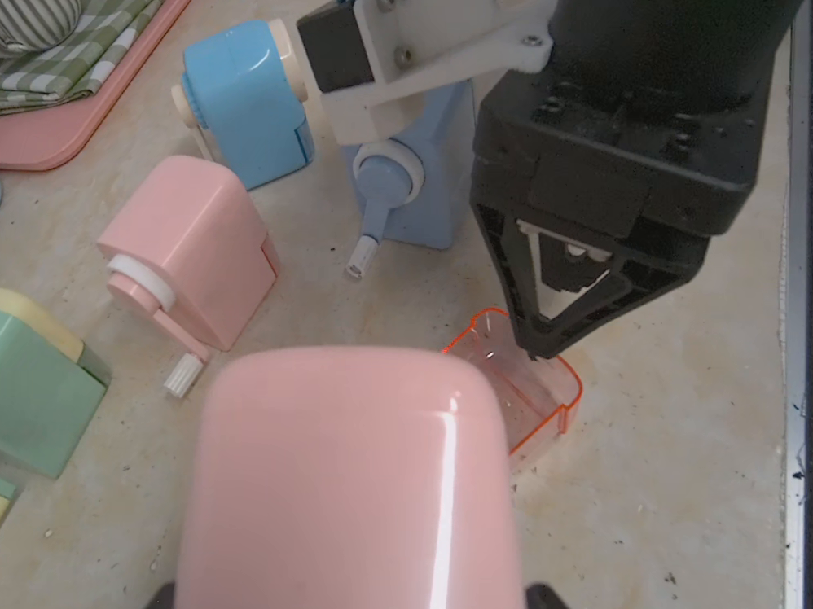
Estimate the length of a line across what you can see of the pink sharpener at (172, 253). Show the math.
Physical size ≈ 8.3 cm
Opposite edges: (124, 205), (245, 326)
Size in pixels = √((245 − 124)² + (326 − 205)²) = 171 px
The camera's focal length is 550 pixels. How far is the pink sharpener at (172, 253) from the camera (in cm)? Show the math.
Depth = focal length × physical size ÷ size in pixels = 550 × 8.3 ÷ 171 = 26.7 cm
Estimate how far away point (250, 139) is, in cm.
34.2
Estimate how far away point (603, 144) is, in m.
0.130
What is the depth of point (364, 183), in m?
0.262
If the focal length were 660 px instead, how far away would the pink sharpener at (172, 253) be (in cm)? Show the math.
Depth = focal length × physical size ÷ size in pixels = 660 × 8.3 ÷ 171 = 32.0 cm
